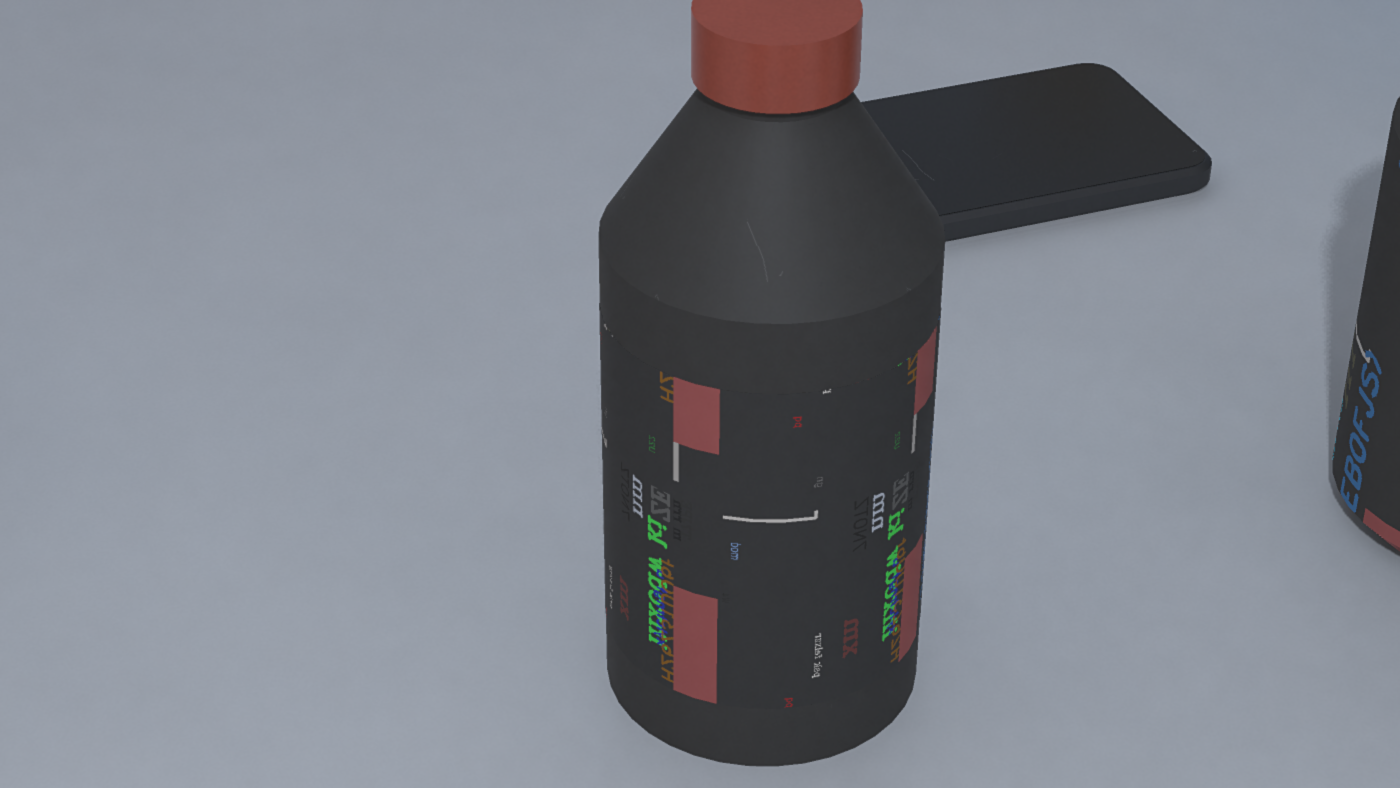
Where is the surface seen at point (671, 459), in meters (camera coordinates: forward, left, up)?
(0.472, 0.005, -0.012)

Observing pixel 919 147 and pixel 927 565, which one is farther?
pixel 919 147

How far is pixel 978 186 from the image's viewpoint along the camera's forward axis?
681mm

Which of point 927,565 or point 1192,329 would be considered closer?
point 927,565

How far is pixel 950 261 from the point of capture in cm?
66.6

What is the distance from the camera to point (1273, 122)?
729mm

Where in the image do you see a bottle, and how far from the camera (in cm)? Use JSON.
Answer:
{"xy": [768, 400], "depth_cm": 45.8}

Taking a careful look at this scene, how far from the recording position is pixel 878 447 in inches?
18.58

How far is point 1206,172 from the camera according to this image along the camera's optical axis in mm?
693

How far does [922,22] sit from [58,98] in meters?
0.256

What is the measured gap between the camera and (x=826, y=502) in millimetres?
473

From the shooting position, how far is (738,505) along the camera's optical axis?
0.472 m

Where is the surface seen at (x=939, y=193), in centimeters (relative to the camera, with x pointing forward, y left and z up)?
(67.8, -6.3, 5.3)

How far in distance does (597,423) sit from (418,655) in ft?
0.299

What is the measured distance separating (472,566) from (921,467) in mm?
118

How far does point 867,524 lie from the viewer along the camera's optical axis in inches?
18.92

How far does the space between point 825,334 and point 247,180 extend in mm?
290

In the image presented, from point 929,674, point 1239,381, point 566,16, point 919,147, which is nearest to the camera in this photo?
point 929,674
